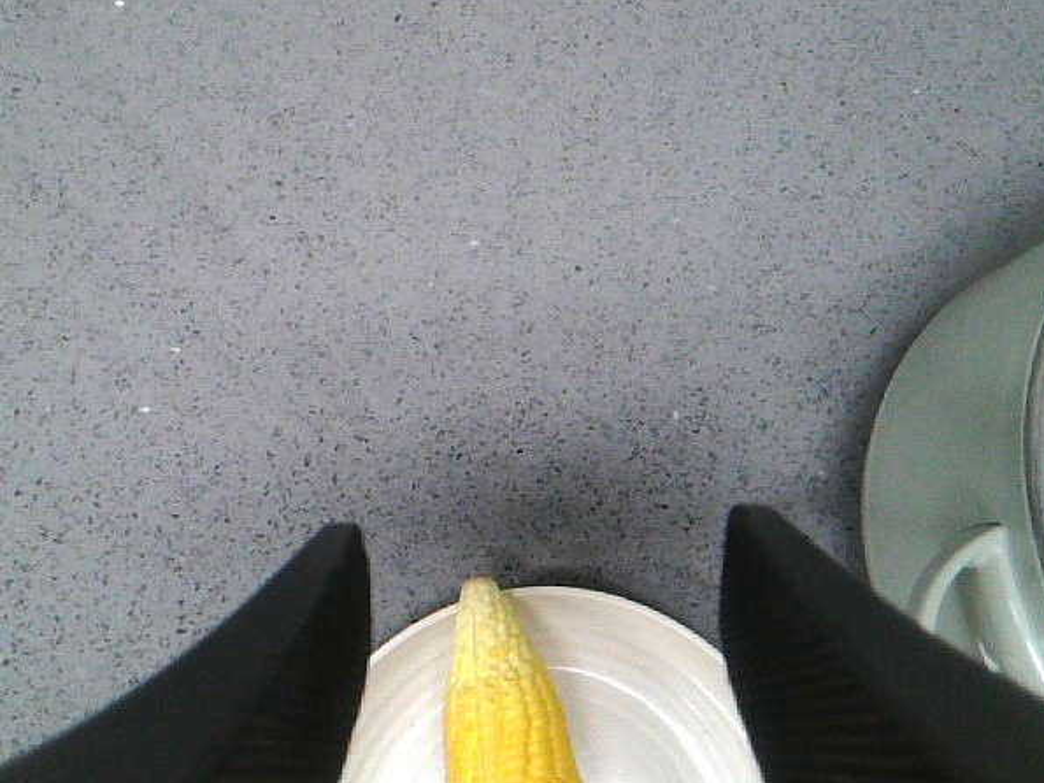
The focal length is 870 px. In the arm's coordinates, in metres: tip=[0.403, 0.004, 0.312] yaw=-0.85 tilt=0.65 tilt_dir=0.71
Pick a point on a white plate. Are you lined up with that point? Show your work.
White plate: at (657, 731)
Going straight down, the gripper lands at: (520, 587)
Gap right in the image ≈ 0.052 m
Gap up in the image ≈ -0.051 m
Image right, in the arm's axes = (cos(yaw), sin(yaw)) = (cos(-0.85), sin(-0.85)) = (0.660, -0.751)
Image up, in the arm's axes = (-sin(yaw), cos(yaw)) = (0.751, 0.660)
Move = gap right × image right + gap up × image up = 0.052 × (0.660, -0.751) + (-0.051) × (0.751, 0.660) = (-0.004, -0.073) m
New position = tip + move = (0.403, 0.004) + (-0.004, -0.073) = (0.399, -0.069) m
Distance to move = √((-0.004)² + (-0.073)²) = 0.073 m
Lined up (within 0.02 m)? 0.073 ≥ 0.02, so no
